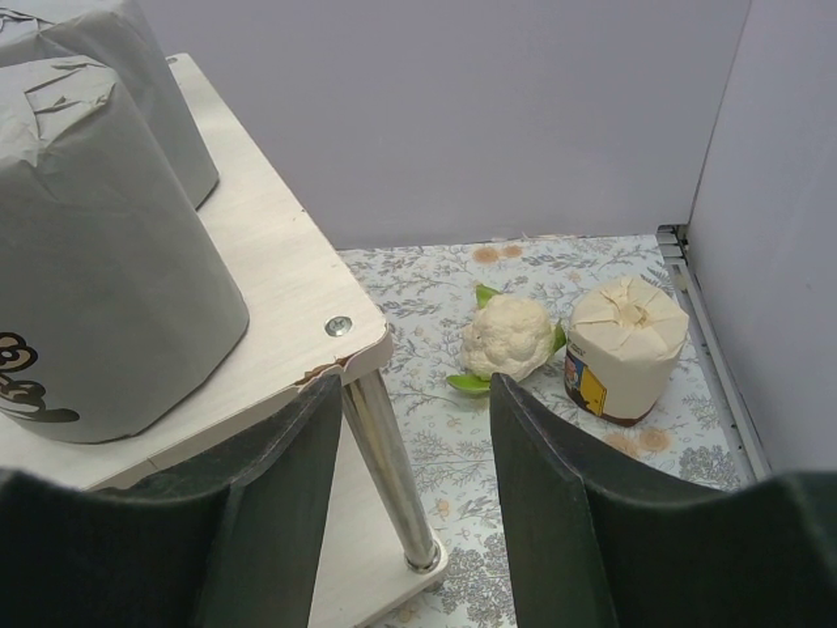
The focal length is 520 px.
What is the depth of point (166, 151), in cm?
28.1
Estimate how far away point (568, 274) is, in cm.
73.0
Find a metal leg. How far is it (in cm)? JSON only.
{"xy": [368, 406], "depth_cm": 25.2}
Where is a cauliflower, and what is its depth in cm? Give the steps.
Pixel: (510, 336)
Edge pixels: (465, 335), (555, 339)
Size in the image = √((555 − 465)² + (339 − 335)²) = 90 px
Physical size ≈ 10.2 cm
Depth = focal length × physical size ÷ size in the image = 520 × 10.2 ÷ 90 = 58.9 cm
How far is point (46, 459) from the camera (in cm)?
19.8
